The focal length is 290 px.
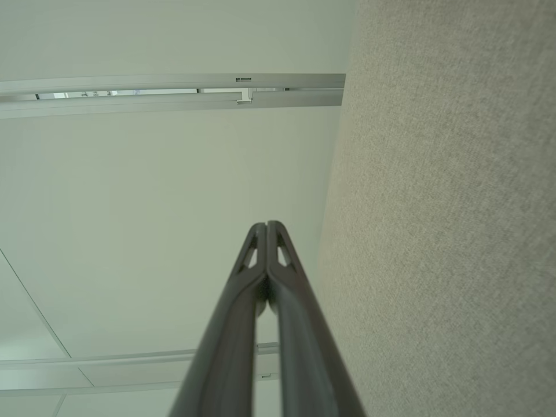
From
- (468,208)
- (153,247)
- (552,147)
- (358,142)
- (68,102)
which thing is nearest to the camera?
(552,147)

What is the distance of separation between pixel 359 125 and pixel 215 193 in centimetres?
45.2

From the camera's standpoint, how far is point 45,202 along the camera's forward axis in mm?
640

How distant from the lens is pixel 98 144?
594mm

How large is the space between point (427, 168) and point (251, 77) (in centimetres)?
48.4

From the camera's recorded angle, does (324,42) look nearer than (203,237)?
Yes

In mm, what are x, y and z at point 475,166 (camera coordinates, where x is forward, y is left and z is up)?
(157, -105, 22)

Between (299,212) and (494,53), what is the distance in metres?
0.612

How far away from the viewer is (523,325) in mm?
136

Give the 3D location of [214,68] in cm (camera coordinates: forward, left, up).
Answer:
(56.4, 13.0, 28.4)

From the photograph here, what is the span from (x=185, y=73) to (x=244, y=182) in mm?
268

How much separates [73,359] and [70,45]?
1.013m

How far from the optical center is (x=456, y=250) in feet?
0.572

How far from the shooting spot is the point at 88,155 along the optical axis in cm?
60.2

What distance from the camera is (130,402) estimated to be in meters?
0.998

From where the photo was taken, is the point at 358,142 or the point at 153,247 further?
the point at 153,247

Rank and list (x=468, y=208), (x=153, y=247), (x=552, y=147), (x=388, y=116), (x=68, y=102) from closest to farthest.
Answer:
(x=552, y=147), (x=468, y=208), (x=388, y=116), (x=68, y=102), (x=153, y=247)

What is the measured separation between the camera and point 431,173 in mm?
192

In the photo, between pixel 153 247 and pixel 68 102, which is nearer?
pixel 68 102

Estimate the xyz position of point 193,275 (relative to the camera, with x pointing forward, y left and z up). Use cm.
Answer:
(80.5, 24.4, -19.5)

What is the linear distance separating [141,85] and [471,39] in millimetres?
574

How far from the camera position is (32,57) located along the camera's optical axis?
508 millimetres

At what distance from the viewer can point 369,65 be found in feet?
0.925
